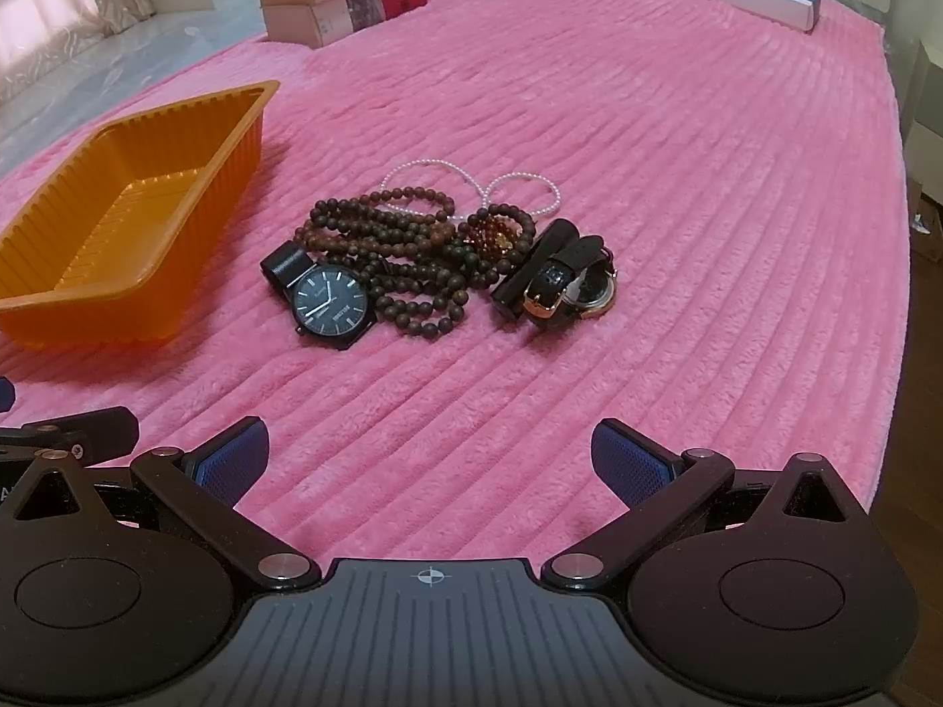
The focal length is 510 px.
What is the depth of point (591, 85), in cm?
45.6
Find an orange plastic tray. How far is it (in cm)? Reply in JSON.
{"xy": [102, 257], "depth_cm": 35.2}
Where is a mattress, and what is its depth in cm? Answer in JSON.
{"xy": [726, 146], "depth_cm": 36.5}
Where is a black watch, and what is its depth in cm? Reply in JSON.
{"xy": [332, 308], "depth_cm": 26.9}
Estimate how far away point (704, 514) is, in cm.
7.4
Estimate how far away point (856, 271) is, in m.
0.258
